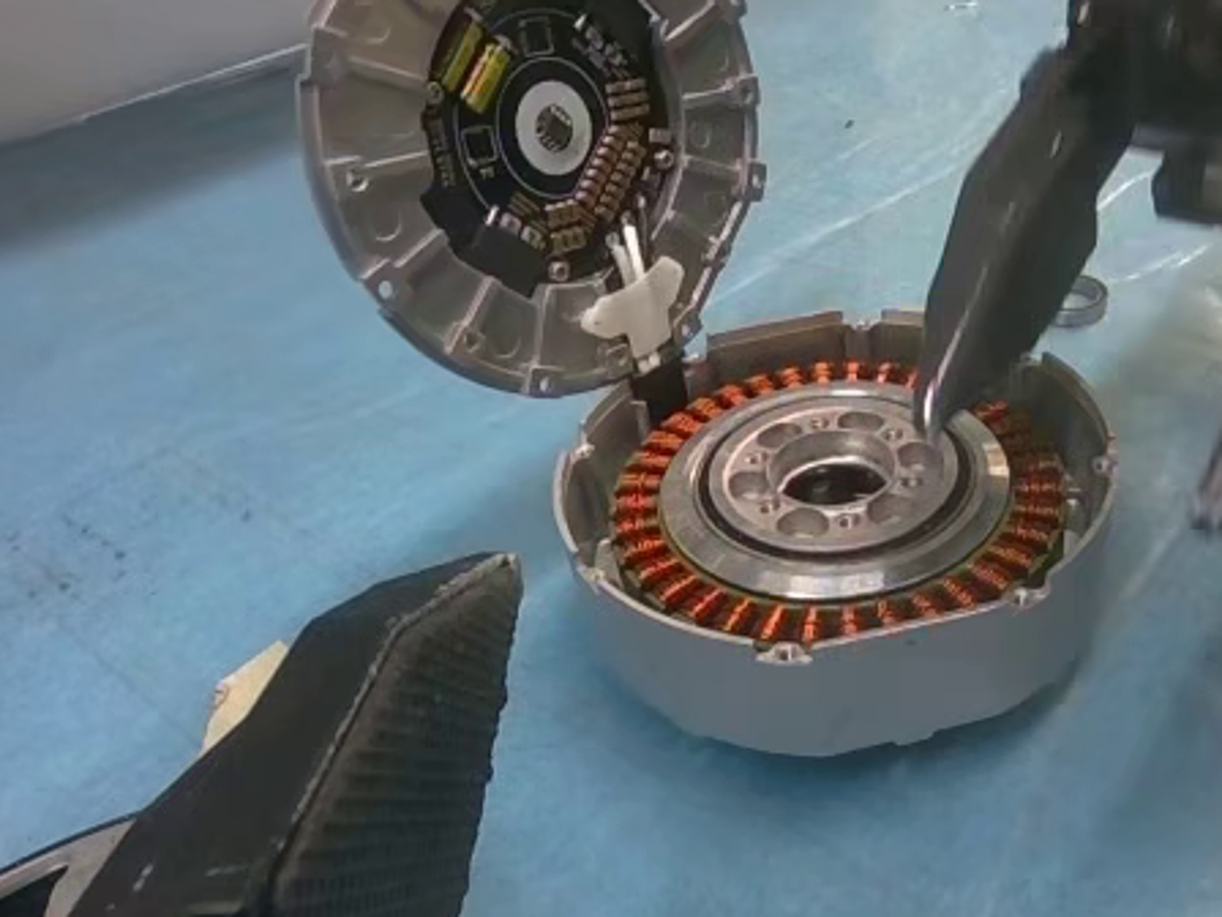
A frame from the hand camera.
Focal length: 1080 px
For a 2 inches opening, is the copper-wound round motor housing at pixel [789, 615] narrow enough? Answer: no
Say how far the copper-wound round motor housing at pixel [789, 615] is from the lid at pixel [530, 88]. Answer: 3.9 inches
